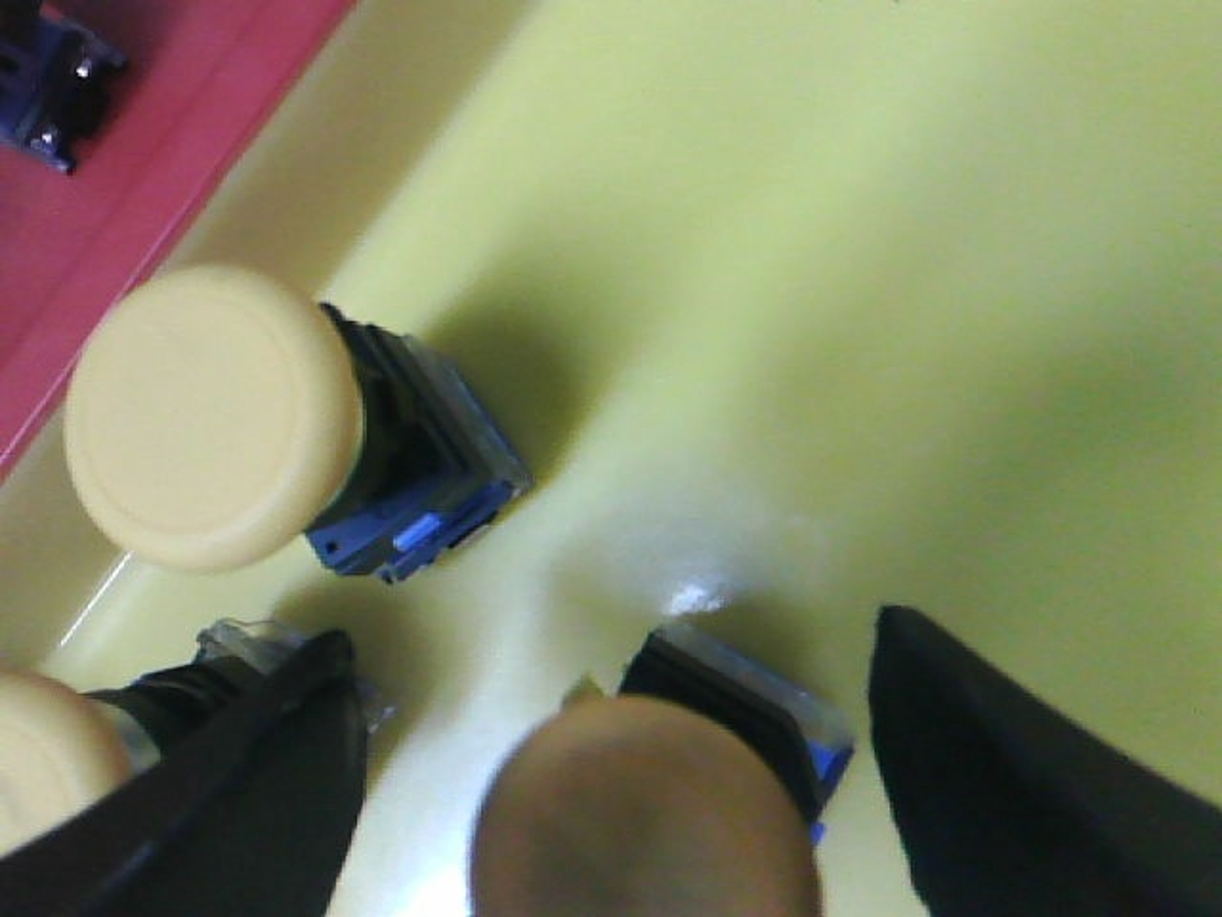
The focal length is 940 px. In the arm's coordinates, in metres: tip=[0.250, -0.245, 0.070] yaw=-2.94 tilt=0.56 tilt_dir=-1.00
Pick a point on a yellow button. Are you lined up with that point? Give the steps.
Yellow button: at (650, 812)
Going straight down, the gripper lands at: (629, 694)
Offset right in the image ≈ 0.006 m
Offset up in the image ≈ -0.008 m
Image right, in the arm's axes = (cos(yaw), sin(yaw)) = (cos(-2.94), sin(-2.94)) = (-0.980, -0.200)
Image up, in the arm's axes = (-sin(yaw), cos(yaw)) = (0.200, -0.980)
Move = offset right * image right + offset up * image up = 0.006 * (-0.980, -0.200) + (-0.008) * (0.200, -0.980) = (-0.007, 0.007) m
Target = tip + move = (0.250, -0.245) + (-0.007, 0.007) = (0.243, -0.238) m
Length of the move = sqrt((-0.007)^2 + 0.007^2) = 0.010 m
Lined up (within 0.02 m)? 0.010 < 0.02, so yes
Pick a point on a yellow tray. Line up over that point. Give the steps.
Yellow tray: at (917, 268)
Going straight down, the gripper lands at: (629, 694)
Offset right in the image ≈ 0.043 m
Offset up in the image ≈ 0.071 m
Image right, in the arm's axes = (cos(yaw), sin(yaw)) = (cos(-2.94), sin(-2.94)) = (-0.980, -0.200)
Image up, in the arm's axes = (-sin(yaw), cos(yaw)) = (0.200, -0.980)
Move = offset right * image right + offset up * image up = 0.043 * (-0.980, -0.200) + 0.071 * (0.200, -0.980) = (-0.028, -0.078) m
Target = tip + move = (0.250, -0.245) + (-0.028, -0.078) = (0.222, -0.323) m
Length of the move = sqrt((-0.028)^2 + (-0.078)^2) = 0.083 m
Lined up before the move (within 0.02 m)? 0.083 >= 0.02, so no
